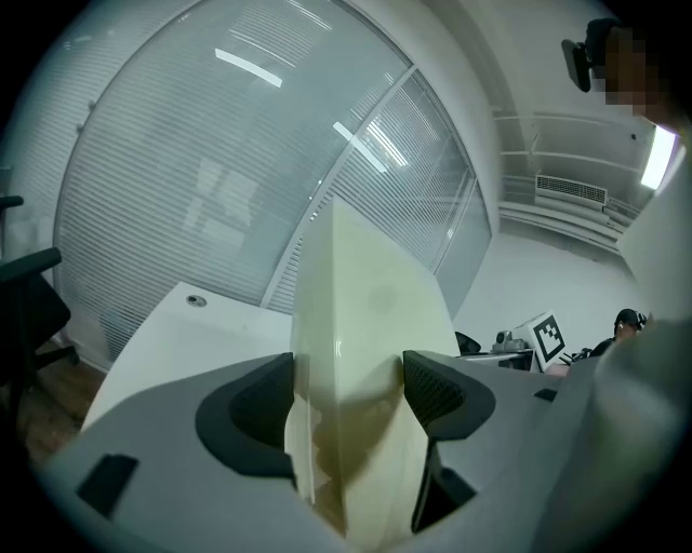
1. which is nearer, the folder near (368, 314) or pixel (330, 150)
The folder near (368, 314).
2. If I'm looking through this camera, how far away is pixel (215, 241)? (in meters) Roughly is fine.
0.48 meters.
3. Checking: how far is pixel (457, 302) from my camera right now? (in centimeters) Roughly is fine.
176 centimeters.
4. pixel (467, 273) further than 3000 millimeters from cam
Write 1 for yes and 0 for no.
0
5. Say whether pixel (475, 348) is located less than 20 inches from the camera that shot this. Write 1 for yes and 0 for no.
0
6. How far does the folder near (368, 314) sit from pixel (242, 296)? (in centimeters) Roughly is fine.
66 centimeters.
